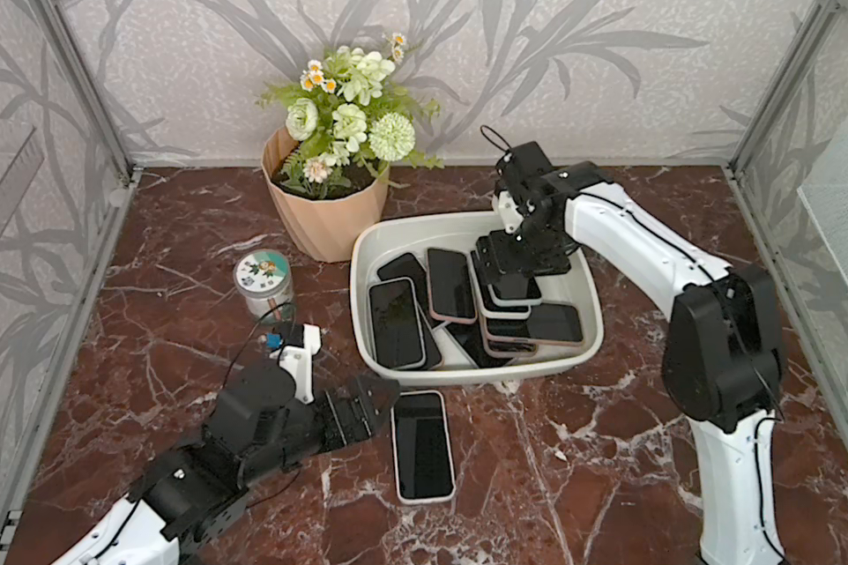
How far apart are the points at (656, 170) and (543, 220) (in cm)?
58.9
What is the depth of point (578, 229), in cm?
70.2
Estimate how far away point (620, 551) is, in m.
0.806
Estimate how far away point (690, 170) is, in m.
1.248
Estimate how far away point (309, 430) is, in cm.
67.7
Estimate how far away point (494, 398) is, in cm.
93.4
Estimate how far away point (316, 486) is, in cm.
85.6
